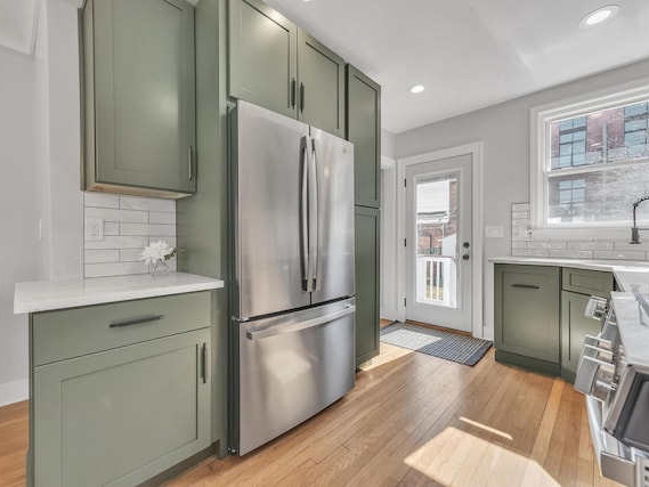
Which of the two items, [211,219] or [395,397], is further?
[395,397]

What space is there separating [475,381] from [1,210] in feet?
12.0

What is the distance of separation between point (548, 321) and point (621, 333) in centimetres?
211

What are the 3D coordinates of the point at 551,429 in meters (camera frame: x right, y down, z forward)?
(1.33, 1.09, 1.83)

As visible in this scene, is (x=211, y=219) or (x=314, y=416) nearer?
(x=211, y=219)

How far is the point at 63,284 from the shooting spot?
1.49m

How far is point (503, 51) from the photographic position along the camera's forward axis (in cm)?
243

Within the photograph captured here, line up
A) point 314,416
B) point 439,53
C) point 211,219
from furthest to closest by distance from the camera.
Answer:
point 439,53 → point 314,416 → point 211,219

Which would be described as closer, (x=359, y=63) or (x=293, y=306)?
(x=293, y=306)

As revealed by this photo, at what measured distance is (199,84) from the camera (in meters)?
1.75

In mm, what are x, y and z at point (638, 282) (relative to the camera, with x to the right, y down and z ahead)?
(1404, 173, 1401)

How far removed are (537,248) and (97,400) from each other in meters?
3.56

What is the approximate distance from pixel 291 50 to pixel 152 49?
2.59ft

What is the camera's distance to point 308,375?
186cm

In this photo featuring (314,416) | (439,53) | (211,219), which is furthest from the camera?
(439,53)

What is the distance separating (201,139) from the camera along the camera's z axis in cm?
173

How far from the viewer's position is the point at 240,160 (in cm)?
155

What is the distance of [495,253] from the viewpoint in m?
3.35

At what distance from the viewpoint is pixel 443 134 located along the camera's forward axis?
376cm

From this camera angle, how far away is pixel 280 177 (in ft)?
5.61

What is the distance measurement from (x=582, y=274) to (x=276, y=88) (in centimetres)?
249

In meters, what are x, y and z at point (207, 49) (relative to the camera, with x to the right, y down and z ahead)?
(-0.64, -1.05, 1.69)

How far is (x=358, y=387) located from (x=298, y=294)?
42.0 inches
